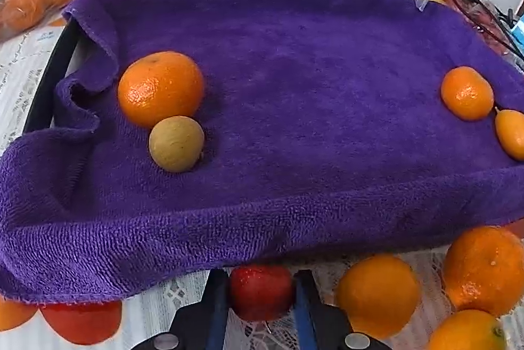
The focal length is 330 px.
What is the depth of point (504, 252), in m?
0.107
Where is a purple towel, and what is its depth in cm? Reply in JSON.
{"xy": [334, 146], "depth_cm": 16.7}
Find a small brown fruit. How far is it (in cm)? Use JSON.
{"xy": [178, 137], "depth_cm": 13.2}
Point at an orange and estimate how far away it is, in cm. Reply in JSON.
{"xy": [488, 262], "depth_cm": 10.8}
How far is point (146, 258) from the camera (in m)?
0.097
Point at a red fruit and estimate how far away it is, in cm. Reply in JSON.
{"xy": [260, 291], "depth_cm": 10.7}
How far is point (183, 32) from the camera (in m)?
0.211
